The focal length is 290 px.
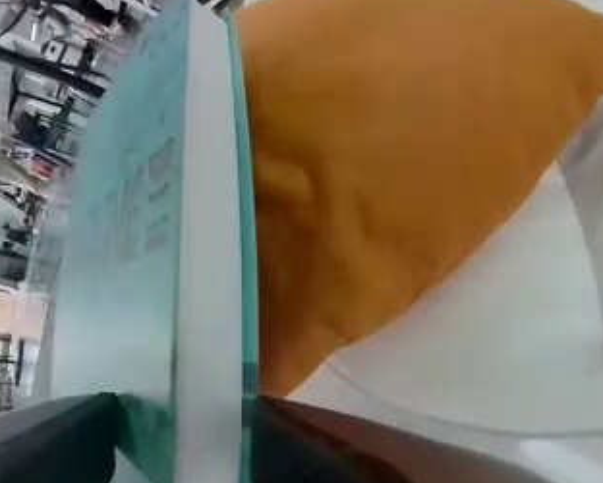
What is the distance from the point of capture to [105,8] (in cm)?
210.8

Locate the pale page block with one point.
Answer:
[211, 402]

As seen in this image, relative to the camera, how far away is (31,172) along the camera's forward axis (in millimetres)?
1679

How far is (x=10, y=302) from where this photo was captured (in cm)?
300.3

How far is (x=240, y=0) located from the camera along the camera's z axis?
1.106 metres

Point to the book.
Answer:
[163,228]
